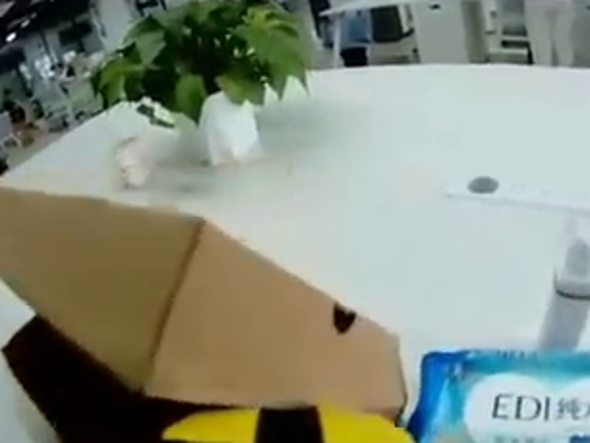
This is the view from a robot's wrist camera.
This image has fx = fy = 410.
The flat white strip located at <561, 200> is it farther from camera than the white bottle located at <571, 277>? Yep.
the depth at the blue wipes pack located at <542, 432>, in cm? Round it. 18 cm.
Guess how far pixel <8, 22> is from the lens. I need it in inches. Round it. 184 in.
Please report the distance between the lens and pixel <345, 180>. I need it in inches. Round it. 22 in.
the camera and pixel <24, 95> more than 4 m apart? Yep.
